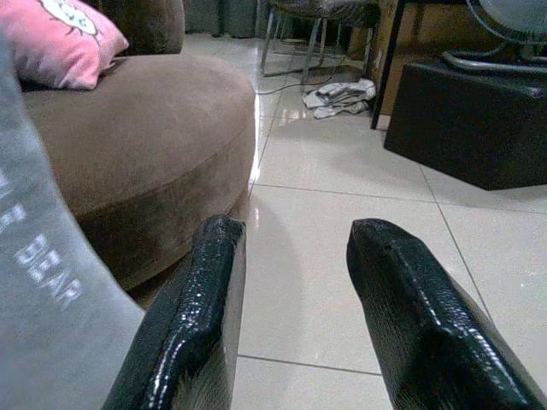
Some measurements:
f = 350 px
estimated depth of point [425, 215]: 38.5 in
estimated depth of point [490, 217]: 38.7 in
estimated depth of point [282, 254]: 32.8 in
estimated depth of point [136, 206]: 16.8 in
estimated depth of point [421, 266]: 2.7 in
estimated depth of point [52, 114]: 18.3 in
